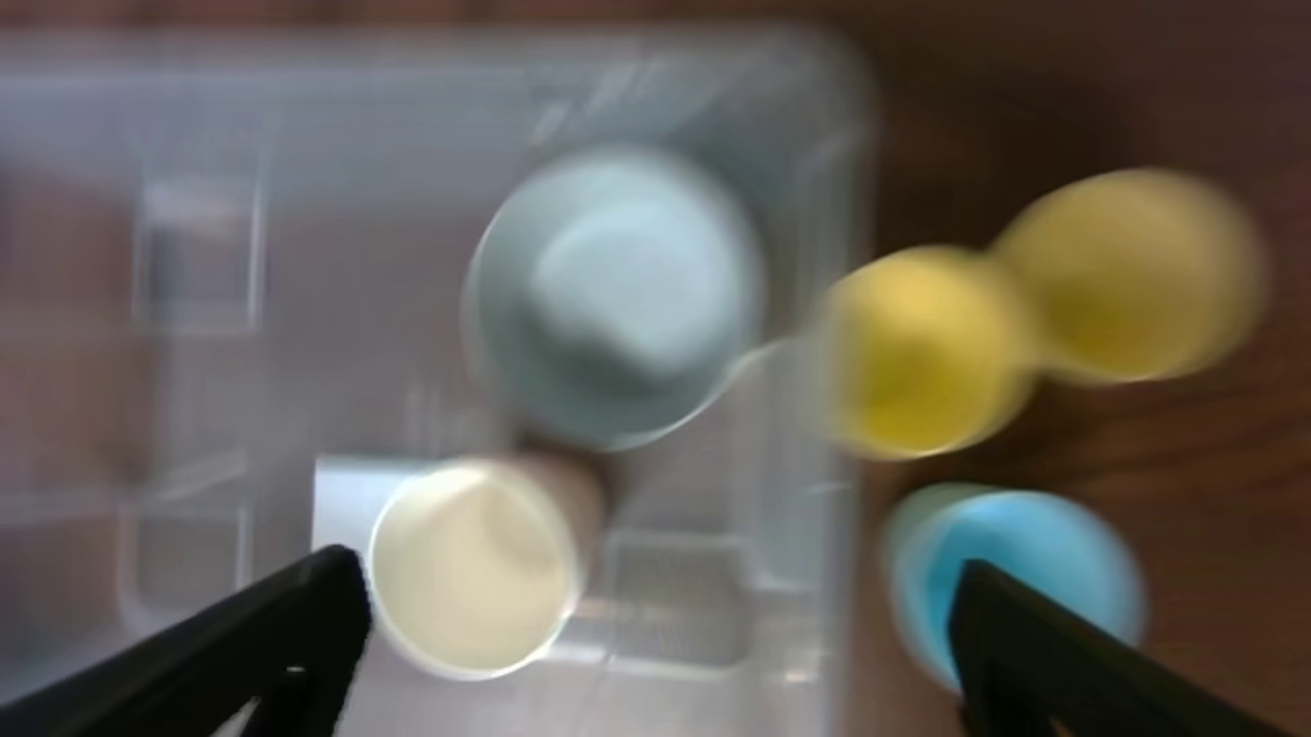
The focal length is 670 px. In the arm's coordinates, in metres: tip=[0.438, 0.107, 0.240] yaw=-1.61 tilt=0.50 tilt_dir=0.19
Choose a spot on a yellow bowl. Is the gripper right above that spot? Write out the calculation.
Yellow bowl: at (931, 320)
Where the gripper would land: (710, 462)
Gap right in the image: about 0.092 m
Gap up in the image: about 0.065 m
Image right, in the arm's axes = (cos(yaw), sin(yaw)) = (cos(-1.61), sin(-1.61)) = (-0.039, -0.999)
Image up, in the arm's axes = (-sin(yaw), cos(yaw)) = (0.999, -0.039)
Move = gap right * image right + gap up * image up = 0.092 * (-0.039, -0.999) + 0.065 * (0.999, -0.039) = (0.061, -0.094) m
Target = tip + move = (0.438, 0.107) + (0.061, -0.094) = (0.499, 0.013) m
Length of the move = sqrt(0.061^2 + (-0.094)^2) = 0.112 m
Lined up (within 0.02 m)? 0.112 >= 0.02, so no
